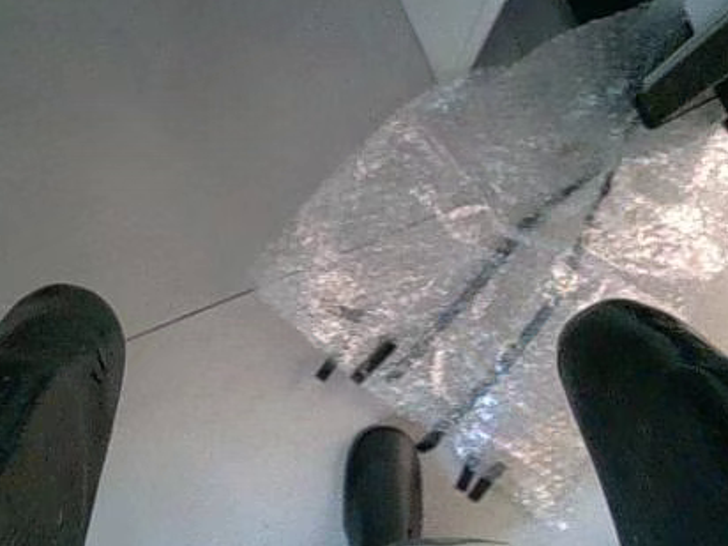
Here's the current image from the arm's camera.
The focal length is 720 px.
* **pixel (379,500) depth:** 60 cm.
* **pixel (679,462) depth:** 8 cm.
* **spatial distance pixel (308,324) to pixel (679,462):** 59 cm.
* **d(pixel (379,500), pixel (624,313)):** 53 cm.
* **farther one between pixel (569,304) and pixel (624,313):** Pixel (569,304).
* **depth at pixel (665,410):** 8 cm.
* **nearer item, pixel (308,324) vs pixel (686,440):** Pixel (686,440).
